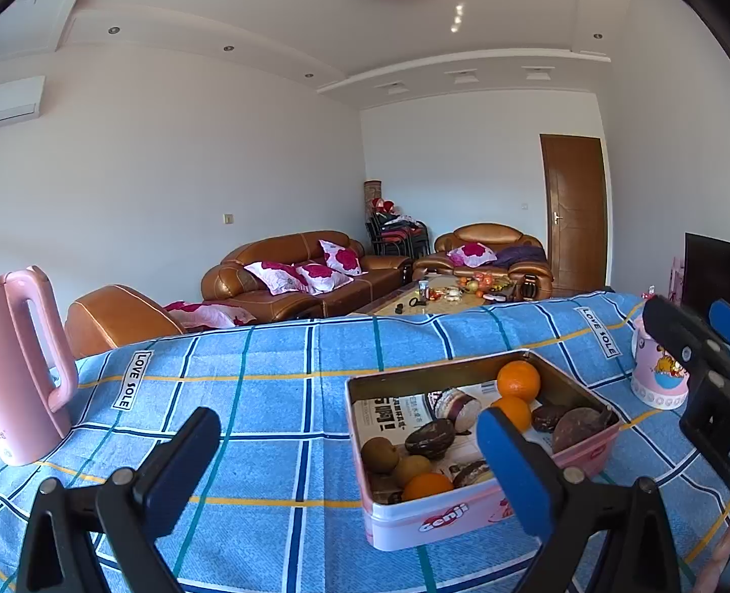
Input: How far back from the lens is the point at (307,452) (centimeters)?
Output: 24 centimetres.
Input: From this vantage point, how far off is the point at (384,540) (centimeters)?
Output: 14 centimetres.
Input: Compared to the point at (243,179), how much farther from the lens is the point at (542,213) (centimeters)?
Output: 88 centimetres.
